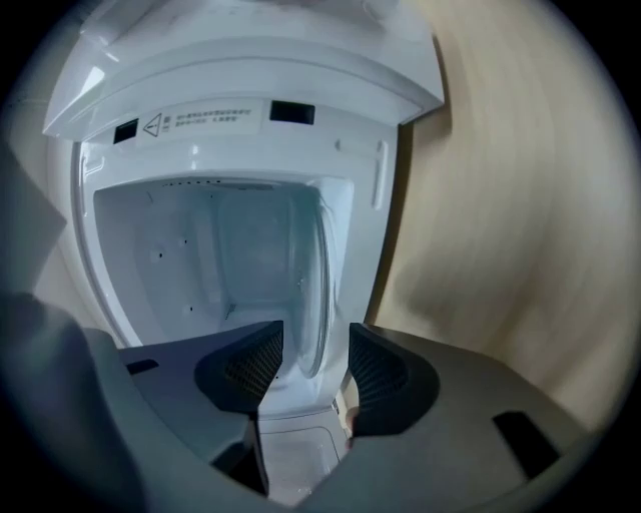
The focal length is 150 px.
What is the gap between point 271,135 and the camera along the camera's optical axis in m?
0.063

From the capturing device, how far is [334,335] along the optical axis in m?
0.116

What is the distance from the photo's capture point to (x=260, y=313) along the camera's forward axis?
1.159 feet

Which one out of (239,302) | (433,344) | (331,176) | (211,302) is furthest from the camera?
(239,302)

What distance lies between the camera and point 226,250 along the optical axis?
1.001 ft

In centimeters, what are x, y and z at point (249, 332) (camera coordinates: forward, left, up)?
(7.4, 4.0, -4.4)

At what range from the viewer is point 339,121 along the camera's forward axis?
0.225 ft

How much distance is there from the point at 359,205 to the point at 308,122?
0.055m

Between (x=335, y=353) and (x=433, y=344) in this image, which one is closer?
(x=433, y=344)

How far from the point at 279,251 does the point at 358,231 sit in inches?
11.10

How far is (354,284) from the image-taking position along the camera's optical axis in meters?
0.104

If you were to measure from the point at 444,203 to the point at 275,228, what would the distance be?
304 millimetres

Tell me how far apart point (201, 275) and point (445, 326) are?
0.356 meters

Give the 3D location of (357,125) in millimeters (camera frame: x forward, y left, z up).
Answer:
(71, -20, 74)

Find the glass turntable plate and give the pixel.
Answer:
(318,249)

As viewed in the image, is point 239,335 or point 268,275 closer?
point 239,335

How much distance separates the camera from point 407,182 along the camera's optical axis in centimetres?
9.9

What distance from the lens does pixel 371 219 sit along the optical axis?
0.092 meters
